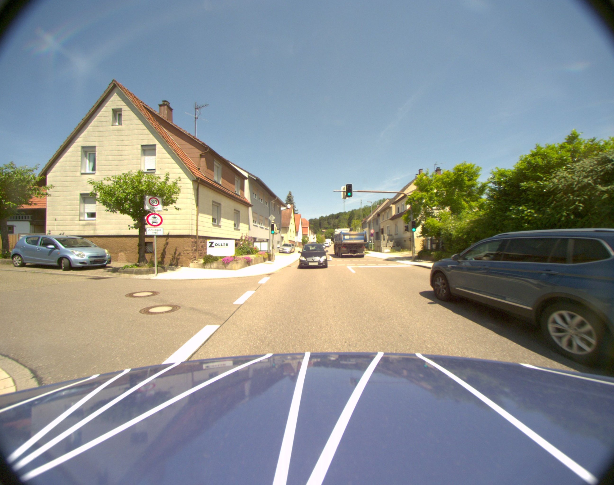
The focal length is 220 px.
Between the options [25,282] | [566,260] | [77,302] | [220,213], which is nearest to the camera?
[566,260]

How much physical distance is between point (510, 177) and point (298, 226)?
4940 cm

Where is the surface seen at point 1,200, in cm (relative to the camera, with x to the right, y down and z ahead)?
(-1367, -196, 960)

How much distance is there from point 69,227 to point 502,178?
22.2 metres

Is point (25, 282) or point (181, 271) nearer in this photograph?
point (25, 282)

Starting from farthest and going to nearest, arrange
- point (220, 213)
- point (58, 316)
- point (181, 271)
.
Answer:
point (220, 213) > point (181, 271) > point (58, 316)

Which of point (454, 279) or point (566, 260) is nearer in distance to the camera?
point (566, 260)

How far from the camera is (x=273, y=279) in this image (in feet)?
33.7

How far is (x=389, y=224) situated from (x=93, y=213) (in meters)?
36.2

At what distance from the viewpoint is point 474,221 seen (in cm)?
1052

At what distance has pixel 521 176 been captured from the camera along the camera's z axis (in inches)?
303

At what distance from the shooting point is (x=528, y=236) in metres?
7.29

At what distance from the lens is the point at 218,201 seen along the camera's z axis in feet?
48.4

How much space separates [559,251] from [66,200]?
1996 centimetres

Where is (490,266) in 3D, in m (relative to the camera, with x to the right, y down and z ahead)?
(3.31, 0.38, 3.92)

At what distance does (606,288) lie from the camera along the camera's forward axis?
2.34 metres

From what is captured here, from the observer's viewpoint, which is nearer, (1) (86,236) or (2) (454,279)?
(2) (454,279)

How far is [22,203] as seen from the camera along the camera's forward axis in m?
9.88

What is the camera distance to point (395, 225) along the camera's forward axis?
33895 millimetres

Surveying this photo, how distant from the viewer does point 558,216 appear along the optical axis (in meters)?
6.42

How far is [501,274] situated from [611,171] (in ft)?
18.2

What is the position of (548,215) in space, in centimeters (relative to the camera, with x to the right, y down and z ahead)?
(749, -93, 671)

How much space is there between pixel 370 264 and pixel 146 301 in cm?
1330
